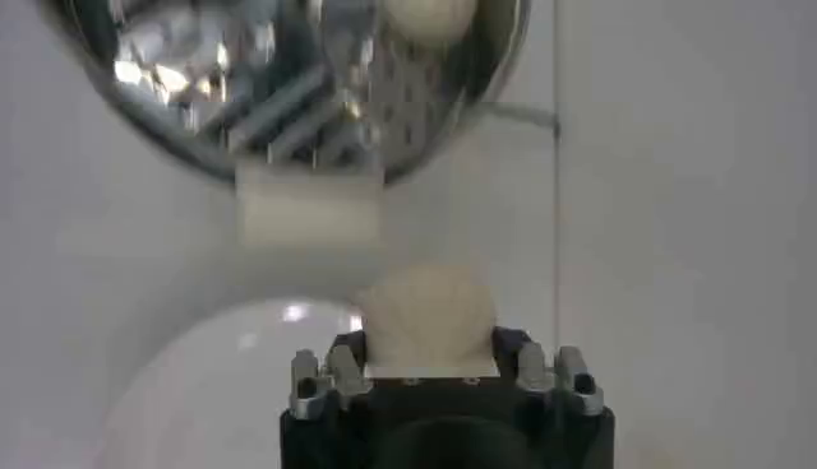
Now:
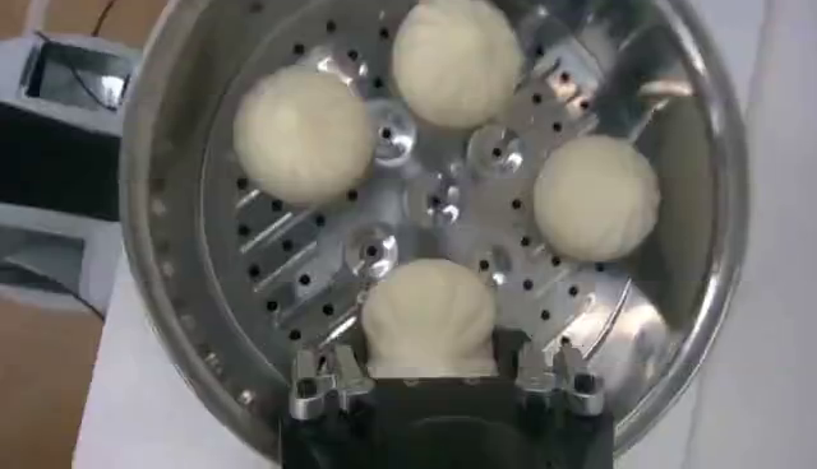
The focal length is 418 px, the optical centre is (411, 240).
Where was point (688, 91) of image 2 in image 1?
out of view
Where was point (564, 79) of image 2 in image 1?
out of view
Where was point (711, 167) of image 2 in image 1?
out of view
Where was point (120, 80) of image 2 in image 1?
out of view
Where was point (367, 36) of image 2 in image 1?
out of view
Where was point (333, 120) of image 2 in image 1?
out of view
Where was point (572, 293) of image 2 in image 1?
[426, 80]
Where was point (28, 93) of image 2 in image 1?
out of view
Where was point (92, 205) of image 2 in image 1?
out of view
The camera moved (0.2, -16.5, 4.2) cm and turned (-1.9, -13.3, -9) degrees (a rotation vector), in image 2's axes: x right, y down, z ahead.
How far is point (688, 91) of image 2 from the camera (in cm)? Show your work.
Match in image 1: out of view, so can't triangulate
Estimated depth ≈ 21.6 cm
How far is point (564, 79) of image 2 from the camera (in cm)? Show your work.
Match in image 1: out of view, so can't triangulate
Estimated depth ≈ 27.0 cm
